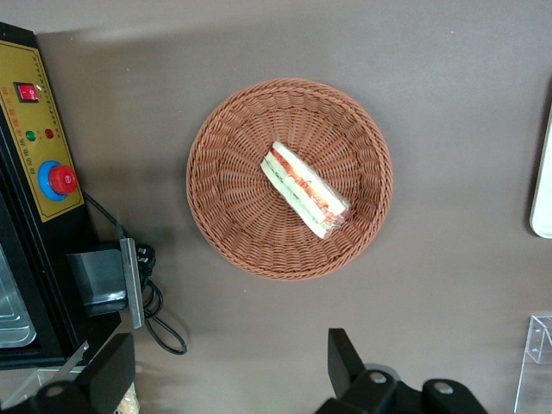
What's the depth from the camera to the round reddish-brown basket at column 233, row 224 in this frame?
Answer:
21.2in
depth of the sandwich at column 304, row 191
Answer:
17.2in
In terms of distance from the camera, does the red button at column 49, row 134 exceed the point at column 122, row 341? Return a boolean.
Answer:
True
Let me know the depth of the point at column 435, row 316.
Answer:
23.3in
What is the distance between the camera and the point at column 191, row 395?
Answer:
26.7in
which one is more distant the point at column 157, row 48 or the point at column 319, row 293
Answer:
The point at column 319, row 293
